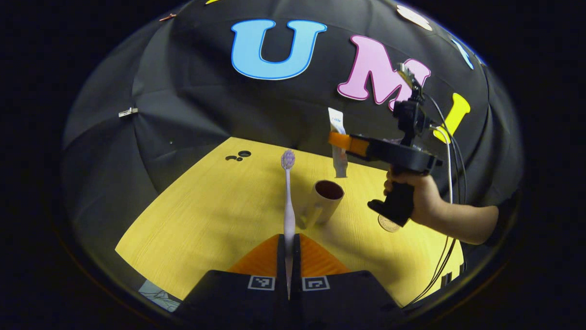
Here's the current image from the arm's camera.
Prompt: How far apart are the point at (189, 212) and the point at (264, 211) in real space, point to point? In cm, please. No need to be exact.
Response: 20 cm.

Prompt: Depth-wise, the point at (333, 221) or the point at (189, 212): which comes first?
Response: The point at (189, 212).

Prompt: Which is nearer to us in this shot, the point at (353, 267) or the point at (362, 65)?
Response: The point at (353, 267).

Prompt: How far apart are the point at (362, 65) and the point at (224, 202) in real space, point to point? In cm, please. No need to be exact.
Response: 64 cm.

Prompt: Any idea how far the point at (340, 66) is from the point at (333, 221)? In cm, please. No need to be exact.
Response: 55 cm.

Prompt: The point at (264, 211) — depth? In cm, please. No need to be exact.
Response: 38 cm.

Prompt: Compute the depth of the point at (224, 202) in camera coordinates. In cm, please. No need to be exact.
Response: 37 cm.

